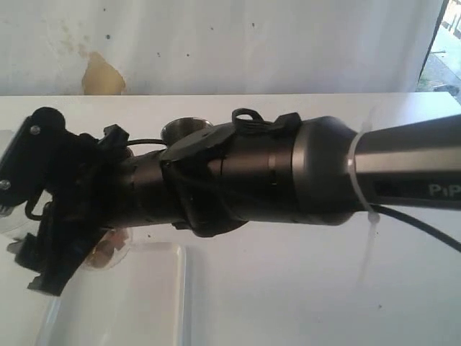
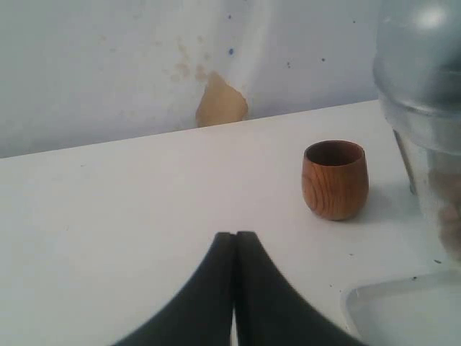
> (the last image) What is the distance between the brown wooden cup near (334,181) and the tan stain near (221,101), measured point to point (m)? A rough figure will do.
about 0.42 metres
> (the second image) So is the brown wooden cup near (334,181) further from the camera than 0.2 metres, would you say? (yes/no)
yes
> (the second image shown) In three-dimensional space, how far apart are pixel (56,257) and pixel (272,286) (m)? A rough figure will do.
about 0.42 metres
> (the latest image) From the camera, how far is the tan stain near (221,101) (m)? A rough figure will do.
about 0.75 metres
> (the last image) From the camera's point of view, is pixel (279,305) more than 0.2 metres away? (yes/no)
no
